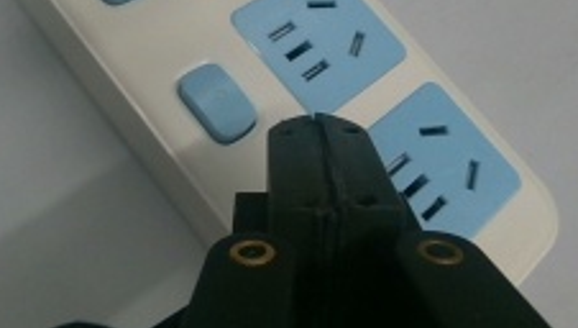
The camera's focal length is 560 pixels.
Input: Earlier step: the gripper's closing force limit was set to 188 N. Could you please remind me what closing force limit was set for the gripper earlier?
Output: The gripper's closing force limit was set to 188 N.
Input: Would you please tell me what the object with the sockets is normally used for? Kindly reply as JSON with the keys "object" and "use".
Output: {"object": "power strip", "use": "supplying electricity to several plugged-in devices from one outlet"}
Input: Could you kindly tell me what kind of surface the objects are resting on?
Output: They are on a plain, pale grey surface.
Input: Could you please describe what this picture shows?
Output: A dark gripper with two brass-coloured rings is positioned over a white power strip that has light blue socket panels and a blue switch.
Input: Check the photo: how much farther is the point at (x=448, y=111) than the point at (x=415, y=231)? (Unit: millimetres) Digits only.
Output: 60
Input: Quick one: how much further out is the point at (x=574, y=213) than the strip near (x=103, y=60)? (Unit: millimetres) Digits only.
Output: 58
